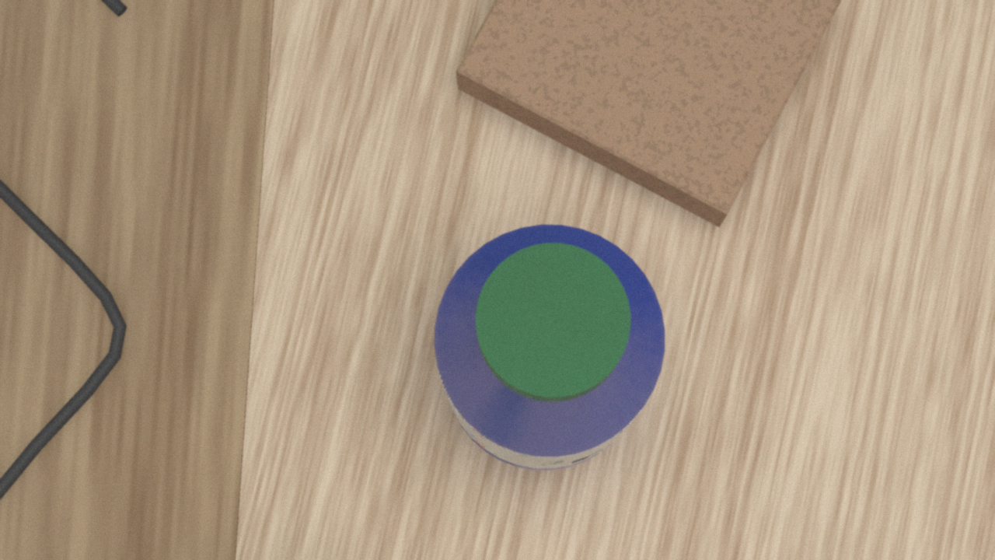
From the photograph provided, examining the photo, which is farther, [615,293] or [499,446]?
[499,446]

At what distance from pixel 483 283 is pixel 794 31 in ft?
0.422

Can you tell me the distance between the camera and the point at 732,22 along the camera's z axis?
0.533m

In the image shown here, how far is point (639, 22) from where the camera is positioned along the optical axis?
533mm

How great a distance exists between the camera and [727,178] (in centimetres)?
52.8

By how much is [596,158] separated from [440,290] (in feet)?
0.166

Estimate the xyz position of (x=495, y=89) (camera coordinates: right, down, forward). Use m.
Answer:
(0.000, -0.046, 0.531)

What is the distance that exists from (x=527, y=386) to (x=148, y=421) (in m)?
0.150

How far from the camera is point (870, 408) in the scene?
1.781 ft

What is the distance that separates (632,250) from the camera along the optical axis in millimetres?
548

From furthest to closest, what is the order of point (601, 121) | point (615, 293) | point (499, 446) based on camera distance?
point (601, 121) > point (499, 446) > point (615, 293)

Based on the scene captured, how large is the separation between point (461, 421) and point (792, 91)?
0.115 metres

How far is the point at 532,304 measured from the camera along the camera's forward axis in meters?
0.425

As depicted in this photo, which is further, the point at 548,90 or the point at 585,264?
the point at 548,90

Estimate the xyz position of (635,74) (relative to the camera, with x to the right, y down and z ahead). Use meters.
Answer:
(0.033, -0.050, 0.531)

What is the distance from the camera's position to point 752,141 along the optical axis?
52.9cm

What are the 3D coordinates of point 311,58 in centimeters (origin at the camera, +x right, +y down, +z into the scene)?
(-4.7, -5.6, 55.5)

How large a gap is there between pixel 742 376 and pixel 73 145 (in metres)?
0.176

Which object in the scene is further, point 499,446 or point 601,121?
point 601,121

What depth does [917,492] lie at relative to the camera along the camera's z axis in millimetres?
540

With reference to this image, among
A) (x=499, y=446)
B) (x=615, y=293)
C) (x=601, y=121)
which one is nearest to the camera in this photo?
(x=615, y=293)

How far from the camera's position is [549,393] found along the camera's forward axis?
42.3 cm

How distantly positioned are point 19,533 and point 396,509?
0.092m
